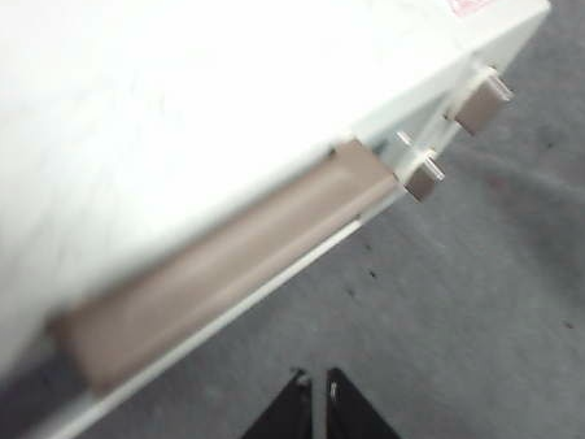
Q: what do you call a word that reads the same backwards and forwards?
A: a palindrome
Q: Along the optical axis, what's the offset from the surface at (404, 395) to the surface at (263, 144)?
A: -18.6 cm
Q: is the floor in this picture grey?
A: yes, the floor is grey.
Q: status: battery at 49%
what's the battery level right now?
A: the battery is at 49%.
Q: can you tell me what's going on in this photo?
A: a slightly blurry view looks down on a white box-like appliance with a long brownish strip and two knob-like pieces along its front, above a grey floor, with dark gripper tips at the bottom edge.
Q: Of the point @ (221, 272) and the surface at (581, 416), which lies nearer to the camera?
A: the point @ (221, 272)
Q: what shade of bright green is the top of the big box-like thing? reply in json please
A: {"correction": "the top isn't green", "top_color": "white"}
